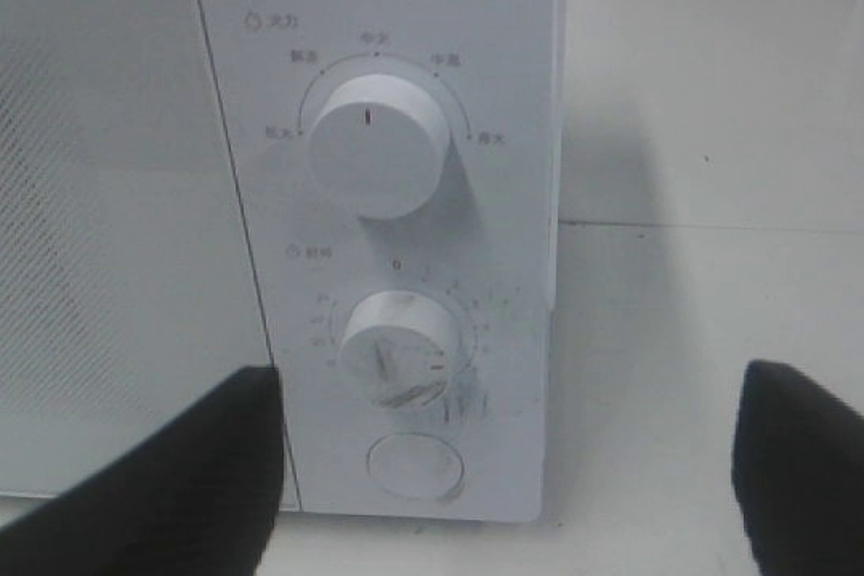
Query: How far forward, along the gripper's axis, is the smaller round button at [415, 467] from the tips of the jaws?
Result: 14.2 cm from the fingertips.
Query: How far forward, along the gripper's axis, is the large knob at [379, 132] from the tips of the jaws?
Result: 10.1 cm from the fingertips.
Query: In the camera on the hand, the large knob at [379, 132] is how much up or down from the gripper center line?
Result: Moving 1.8 cm up aligns it.
